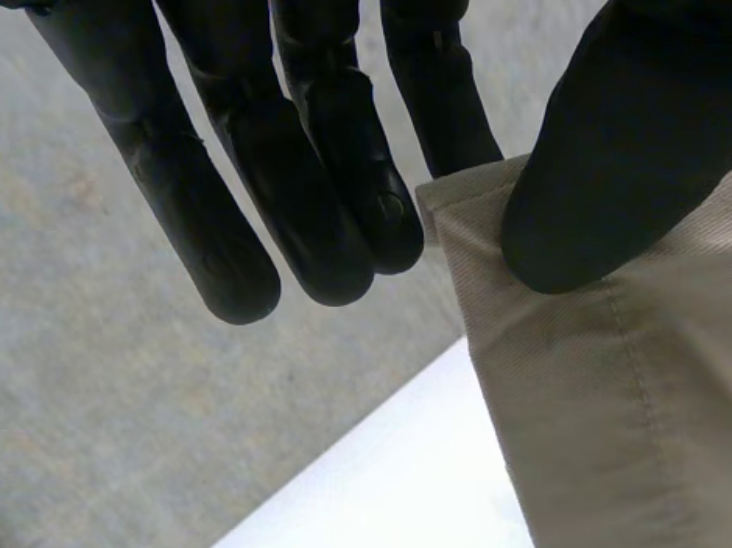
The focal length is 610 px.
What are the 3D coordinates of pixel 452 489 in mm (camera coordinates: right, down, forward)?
(79, 196, 542)

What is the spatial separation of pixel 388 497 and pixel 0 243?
1.573 ft

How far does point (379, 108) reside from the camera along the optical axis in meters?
0.743

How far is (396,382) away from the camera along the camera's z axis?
767 millimetres

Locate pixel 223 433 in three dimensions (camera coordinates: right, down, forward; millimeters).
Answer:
(-168, 189, 723)

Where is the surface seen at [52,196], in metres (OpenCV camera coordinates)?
(-0.330, -0.081, 0.669)

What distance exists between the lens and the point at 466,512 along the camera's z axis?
1.692ft

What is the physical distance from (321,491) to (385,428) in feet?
0.328

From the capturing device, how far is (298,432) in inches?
29.26

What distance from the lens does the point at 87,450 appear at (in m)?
0.690

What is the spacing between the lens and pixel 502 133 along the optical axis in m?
0.780

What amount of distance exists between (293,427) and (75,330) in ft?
0.876

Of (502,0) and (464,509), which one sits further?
(502,0)

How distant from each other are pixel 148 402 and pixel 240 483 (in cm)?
14.6

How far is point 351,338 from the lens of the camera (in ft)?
2.466

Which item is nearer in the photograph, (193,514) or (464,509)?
(464,509)

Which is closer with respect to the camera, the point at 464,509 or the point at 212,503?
the point at 464,509

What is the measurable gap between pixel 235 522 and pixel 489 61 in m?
0.648

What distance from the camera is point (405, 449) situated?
636 millimetres

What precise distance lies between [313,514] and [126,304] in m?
0.309

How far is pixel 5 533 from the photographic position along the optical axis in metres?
0.676
